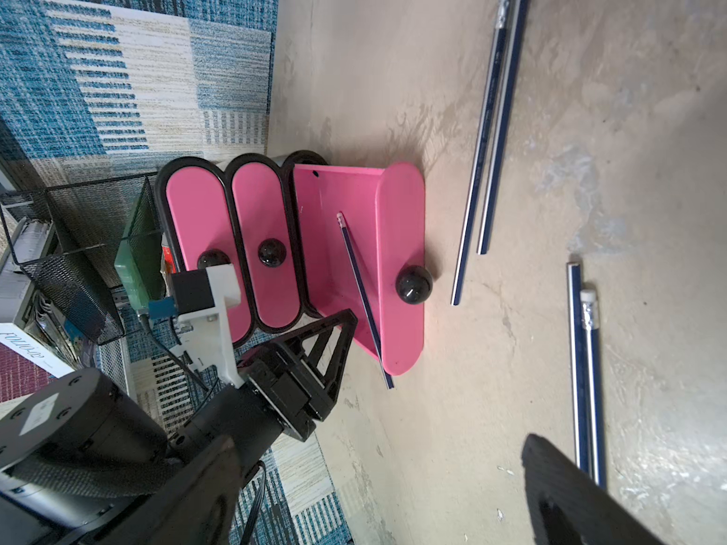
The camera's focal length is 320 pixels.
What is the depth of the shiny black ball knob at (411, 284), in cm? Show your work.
Actual size ≈ 3.1 cm
Edges: (396, 284), (433, 284)
Size in pixels = 433 - 396 = 37 px
Depth = focal length × actual size / size in pixels = 320 × 3.1 / 37 = 26.8 cm
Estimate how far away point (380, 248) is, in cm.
24.5
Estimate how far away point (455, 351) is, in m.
0.276
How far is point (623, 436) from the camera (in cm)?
17.5
